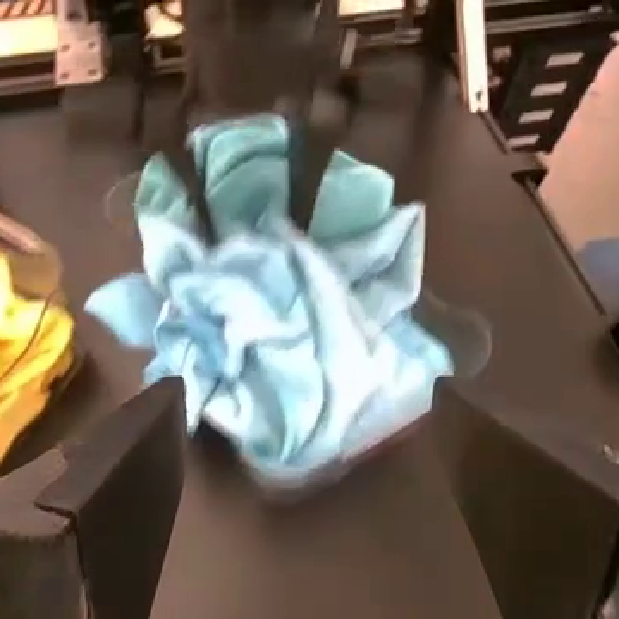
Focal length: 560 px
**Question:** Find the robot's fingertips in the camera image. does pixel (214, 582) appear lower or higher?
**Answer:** Lower

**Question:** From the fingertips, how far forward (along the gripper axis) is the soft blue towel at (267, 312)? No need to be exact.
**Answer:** Around 19cm

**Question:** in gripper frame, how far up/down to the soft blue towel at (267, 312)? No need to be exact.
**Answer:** 5cm down

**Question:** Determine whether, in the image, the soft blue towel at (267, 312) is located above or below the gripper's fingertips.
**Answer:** Above

